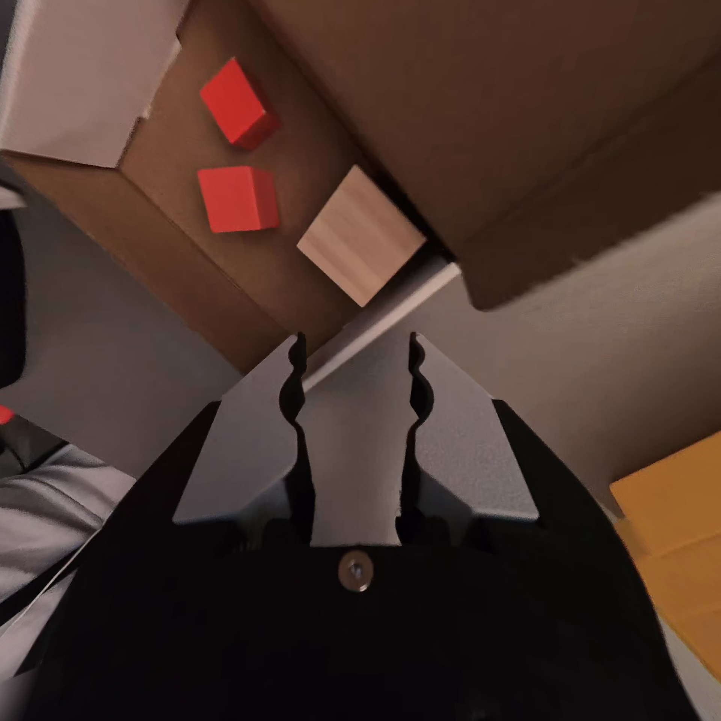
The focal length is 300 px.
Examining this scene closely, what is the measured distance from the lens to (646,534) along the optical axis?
161mm

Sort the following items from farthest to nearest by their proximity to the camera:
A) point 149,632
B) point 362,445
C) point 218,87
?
1. point 362,445
2. point 218,87
3. point 149,632

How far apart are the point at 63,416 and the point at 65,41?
27.7 cm

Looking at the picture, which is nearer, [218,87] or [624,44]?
[624,44]

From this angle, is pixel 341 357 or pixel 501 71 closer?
pixel 501 71

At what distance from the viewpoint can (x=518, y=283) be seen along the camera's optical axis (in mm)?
65

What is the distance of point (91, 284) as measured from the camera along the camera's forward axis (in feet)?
0.663

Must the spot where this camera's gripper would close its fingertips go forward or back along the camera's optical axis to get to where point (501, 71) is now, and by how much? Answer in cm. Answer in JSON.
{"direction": "back", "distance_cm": 8.1}

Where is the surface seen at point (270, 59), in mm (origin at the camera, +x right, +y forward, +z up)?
(-40, 134, 133)

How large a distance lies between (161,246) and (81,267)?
91 millimetres

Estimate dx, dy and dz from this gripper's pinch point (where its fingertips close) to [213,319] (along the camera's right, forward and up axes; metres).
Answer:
(-0.073, 0.001, 0.008)

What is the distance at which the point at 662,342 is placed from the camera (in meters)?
0.157

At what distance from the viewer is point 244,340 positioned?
162 mm

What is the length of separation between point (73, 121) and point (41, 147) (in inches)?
0.67

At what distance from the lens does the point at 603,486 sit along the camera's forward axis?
200mm

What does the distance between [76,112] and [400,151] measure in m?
0.141

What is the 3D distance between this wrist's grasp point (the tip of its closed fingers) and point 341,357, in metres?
0.025

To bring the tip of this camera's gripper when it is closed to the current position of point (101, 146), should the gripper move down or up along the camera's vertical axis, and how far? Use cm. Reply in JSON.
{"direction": "up", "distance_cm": 9.0}

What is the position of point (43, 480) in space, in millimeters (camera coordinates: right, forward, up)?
(-391, 373, -148)

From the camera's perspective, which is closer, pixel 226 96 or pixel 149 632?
pixel 149 632

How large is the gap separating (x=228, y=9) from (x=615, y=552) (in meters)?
0.224

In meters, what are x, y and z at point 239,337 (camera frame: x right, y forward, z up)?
(-0.064, 0.161, 0.012)

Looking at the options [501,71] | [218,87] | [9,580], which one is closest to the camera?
[501,71]

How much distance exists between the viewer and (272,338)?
0.181 m

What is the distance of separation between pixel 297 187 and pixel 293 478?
144 millimetres

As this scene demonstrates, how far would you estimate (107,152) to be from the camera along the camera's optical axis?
0.496 ft

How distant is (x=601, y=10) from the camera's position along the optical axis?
0.198ft
